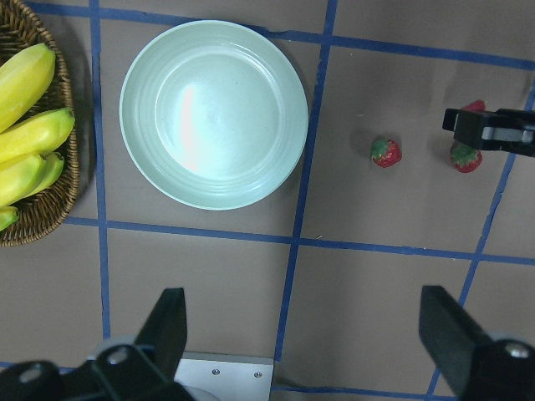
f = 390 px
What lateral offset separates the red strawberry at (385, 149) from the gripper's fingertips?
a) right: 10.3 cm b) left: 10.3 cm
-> a) right: 10.3 cm
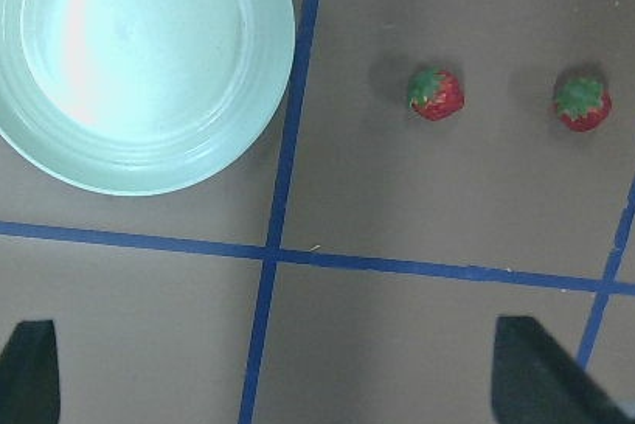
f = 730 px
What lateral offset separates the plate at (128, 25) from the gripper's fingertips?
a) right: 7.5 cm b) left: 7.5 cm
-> b) left: 7.5 cm
